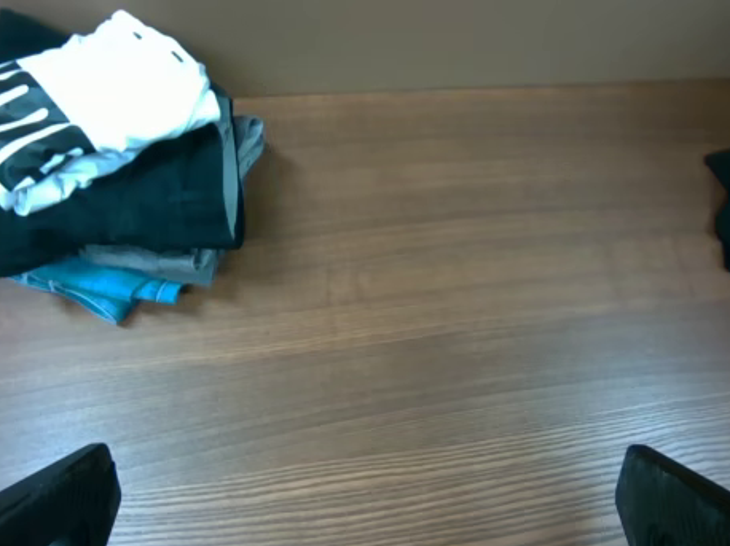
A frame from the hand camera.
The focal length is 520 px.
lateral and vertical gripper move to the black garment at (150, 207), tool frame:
left 20.5cm, down 7.1cm
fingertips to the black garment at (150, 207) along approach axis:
39.0cm
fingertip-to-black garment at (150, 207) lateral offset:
left 20.5cm
